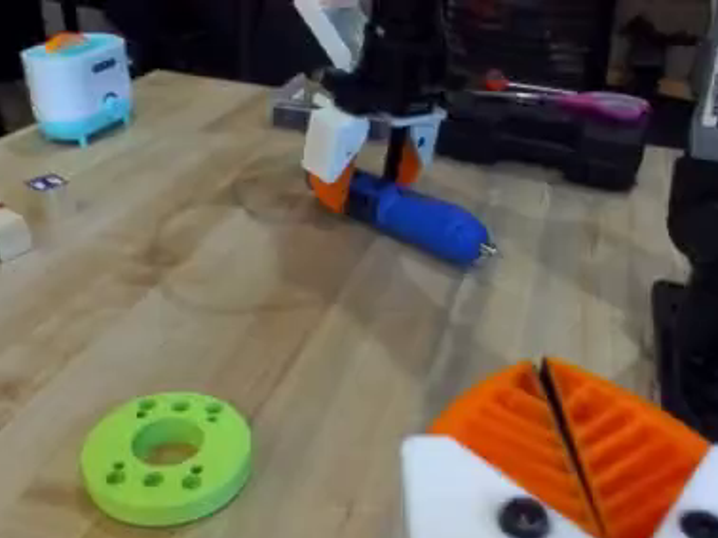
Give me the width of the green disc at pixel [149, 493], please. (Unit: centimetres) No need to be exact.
9 cm.

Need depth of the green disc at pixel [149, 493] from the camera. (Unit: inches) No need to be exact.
14 in.

